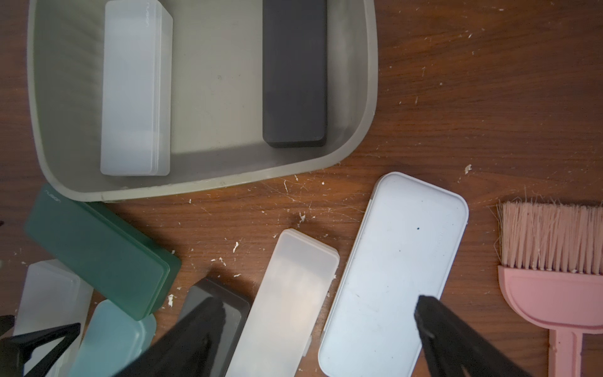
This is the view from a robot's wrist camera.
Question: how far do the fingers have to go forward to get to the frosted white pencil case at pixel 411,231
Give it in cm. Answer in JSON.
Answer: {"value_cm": 10.6}

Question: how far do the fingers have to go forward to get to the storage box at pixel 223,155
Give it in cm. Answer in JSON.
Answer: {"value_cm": 18.7}

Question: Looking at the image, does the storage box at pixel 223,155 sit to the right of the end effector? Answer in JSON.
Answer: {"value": false}

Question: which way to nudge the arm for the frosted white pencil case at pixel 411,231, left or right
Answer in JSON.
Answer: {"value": "right"}

